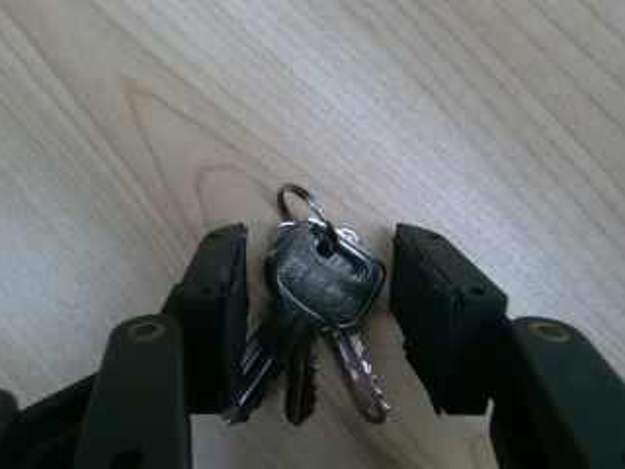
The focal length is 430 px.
Pixel (309, 387) is at a depth of 4 inches.
The distance between the camera and pixel (155, 212) comes out to 4 inches.
The distance from the camera to pixel (293, 182) is 4 inches.
